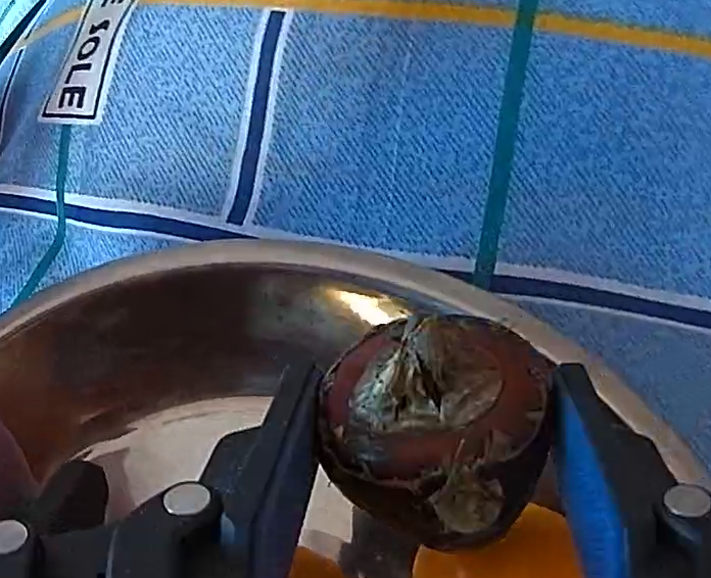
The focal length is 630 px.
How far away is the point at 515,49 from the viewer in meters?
0.169

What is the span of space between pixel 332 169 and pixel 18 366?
0.112 meters

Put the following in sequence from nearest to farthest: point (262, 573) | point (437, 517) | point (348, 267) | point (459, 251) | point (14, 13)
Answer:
1. point (262, 573)
2. point (437, 517)
3. point (348, 267)
4. point (459, 251)
5. point (14, 13)

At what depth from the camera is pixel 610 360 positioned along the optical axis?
0.157m

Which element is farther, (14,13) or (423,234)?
(14,13)

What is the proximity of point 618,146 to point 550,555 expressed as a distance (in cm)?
11.4

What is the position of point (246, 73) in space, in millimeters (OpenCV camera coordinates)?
(-37, -69, 194)

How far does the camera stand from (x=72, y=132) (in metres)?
0.211

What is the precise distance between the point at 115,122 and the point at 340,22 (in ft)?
0.285

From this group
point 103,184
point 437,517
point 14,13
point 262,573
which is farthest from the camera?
point 14,13

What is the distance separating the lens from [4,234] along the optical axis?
22.5 cm

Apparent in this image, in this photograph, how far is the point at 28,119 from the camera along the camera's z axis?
22.6 cm

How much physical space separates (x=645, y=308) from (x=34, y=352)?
173 mm

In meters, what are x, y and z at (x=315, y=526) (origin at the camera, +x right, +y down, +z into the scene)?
(-0.011, 0.061, 0.154)

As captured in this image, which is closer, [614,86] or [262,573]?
[262,573]

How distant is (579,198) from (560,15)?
5.5 cm

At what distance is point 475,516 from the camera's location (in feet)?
0.323

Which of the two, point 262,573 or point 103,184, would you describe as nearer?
point 262,573

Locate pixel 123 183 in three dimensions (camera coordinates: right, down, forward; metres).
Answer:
(-0.081, -0.035, 0.205)

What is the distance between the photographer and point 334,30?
0.184m

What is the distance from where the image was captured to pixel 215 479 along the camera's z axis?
9.1cm

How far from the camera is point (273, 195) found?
197 millimetres
